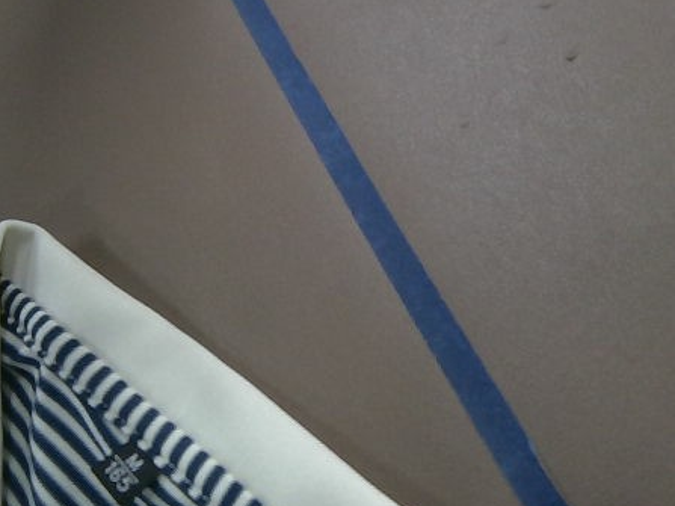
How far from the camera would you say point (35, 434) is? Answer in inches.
7.6 in

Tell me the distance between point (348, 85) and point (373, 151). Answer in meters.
0.027 m

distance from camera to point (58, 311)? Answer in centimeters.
20.7 cm

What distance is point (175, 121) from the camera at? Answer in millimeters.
238 mm

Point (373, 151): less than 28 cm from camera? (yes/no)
Yes

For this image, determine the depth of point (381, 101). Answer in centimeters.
22.2 cm

